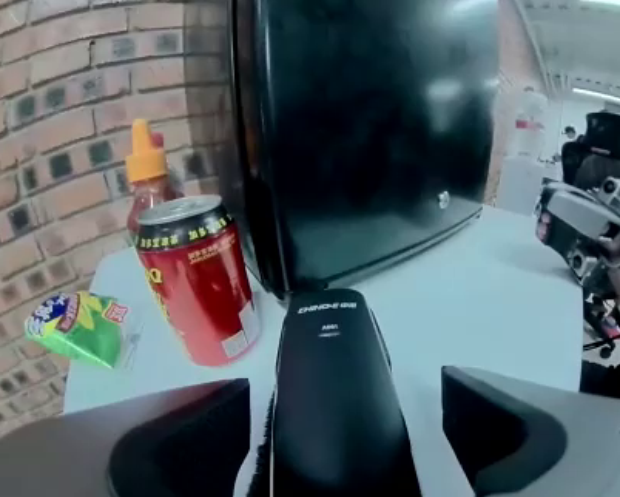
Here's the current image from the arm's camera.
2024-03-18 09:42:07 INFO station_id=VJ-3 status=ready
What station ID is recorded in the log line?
VJ-3
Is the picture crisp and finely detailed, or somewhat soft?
Somewhat soft
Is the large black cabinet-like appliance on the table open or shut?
Shut
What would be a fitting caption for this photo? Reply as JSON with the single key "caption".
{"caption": "A gripper's view of a black device, a red can and a green packet on a white table by a brick wall"}
The point at (420, 306) is how far from the camera? Roughly is fine. Spell it out.
twenty centimetres
